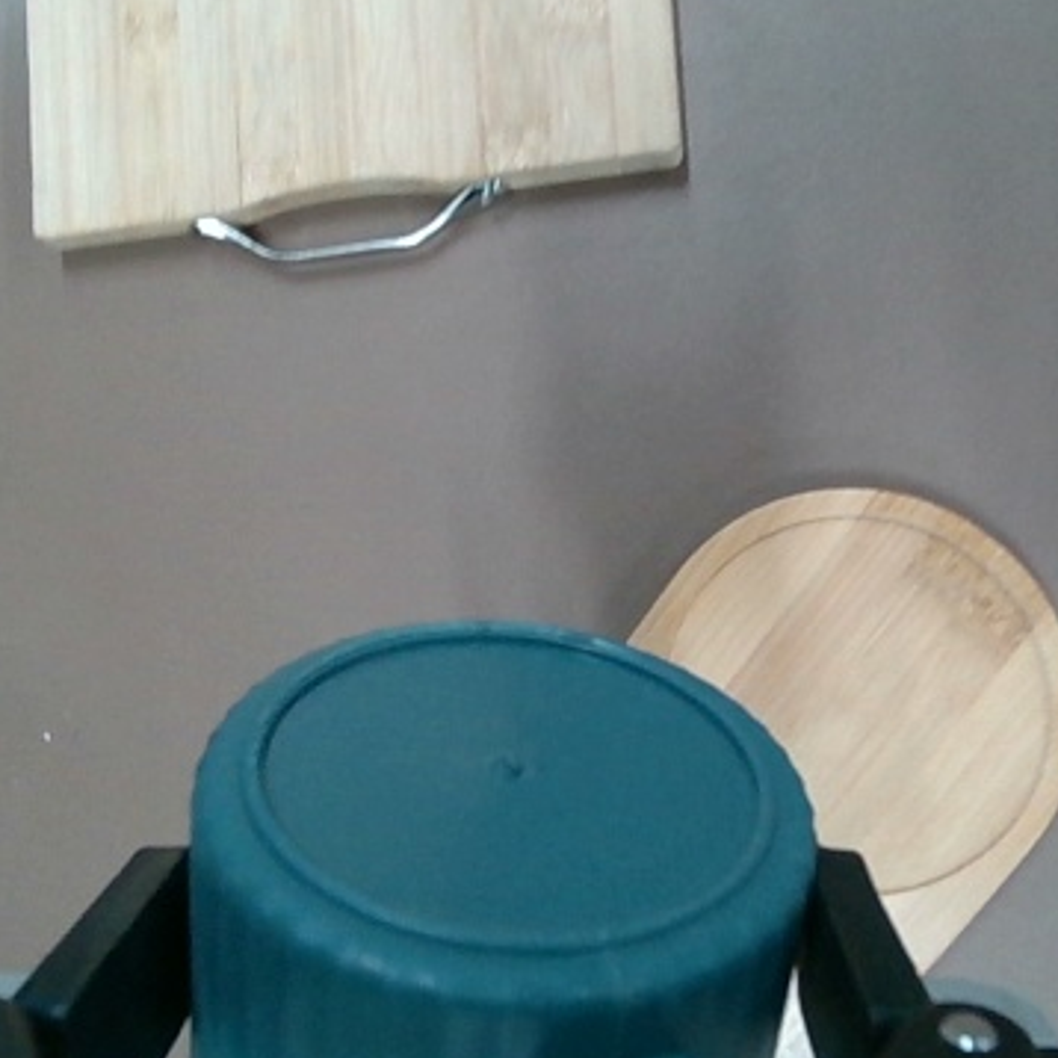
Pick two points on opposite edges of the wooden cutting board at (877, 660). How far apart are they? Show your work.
True span ≈ 13.5 cm
Endpoints: (750, 516), (1037, 842)
Apparent span = √((1037 − 750)² + (842 − 516)²) = 434 px
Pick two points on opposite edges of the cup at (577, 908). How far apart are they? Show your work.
True span ≈ 6.6 cm
Endpoints: (193, 908), (802, 908)
Apparent span = 802 − 193 = 609 px
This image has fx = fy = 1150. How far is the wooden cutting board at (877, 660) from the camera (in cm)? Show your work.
Distance = focal length × true span / apparent span = 1150 × 13.5 / 434 = 35.8 cm
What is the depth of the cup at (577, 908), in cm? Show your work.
Distance = focal length × true span / apparent span = 1150 × 6.6 / 609 = 12.5 cm
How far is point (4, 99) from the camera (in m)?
0.443
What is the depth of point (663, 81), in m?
0.377
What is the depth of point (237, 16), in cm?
40.7
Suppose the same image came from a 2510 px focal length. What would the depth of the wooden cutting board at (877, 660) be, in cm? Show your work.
Distance = focal length × true span / apparent span = 2510 × 13.5 / 434 = 78.1 cm
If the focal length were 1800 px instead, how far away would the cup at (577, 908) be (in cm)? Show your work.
Distance = focal length × true span / apparent span = 1800 × 6.6 / 609 = 19.5 cm
